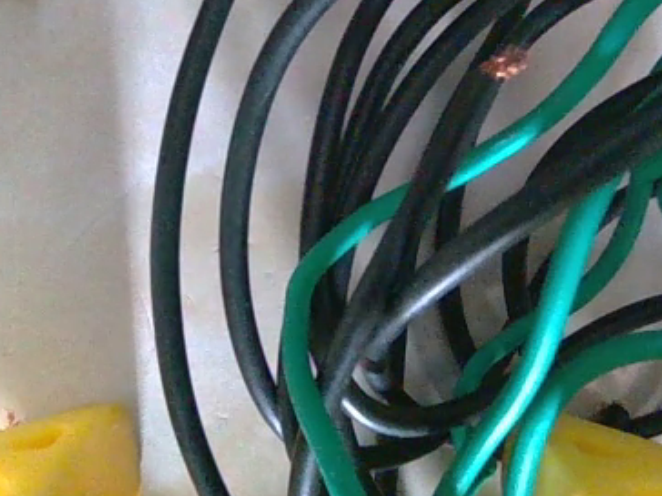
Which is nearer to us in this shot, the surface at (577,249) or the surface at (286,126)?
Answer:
The surface at (577,249).
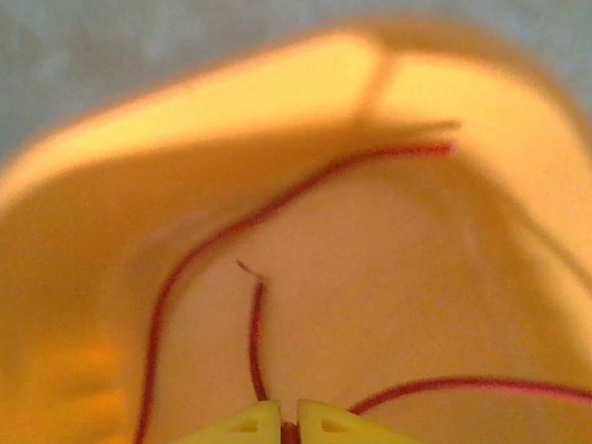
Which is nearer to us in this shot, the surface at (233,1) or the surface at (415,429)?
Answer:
The surface at (415,429).
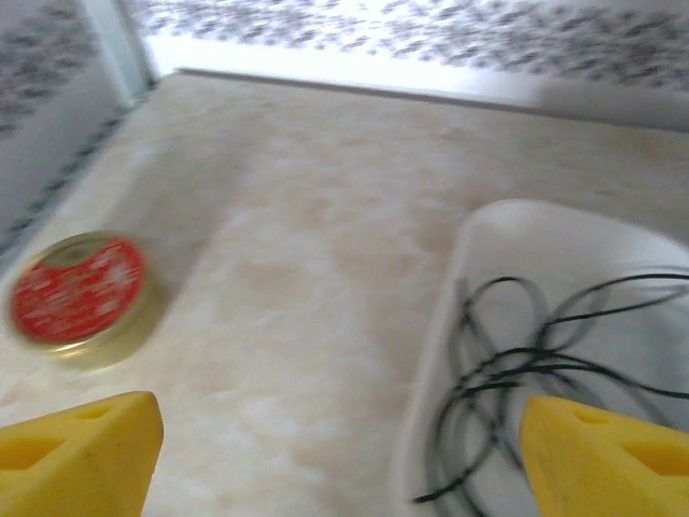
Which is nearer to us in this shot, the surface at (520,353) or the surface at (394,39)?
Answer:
The surface at (520,353).
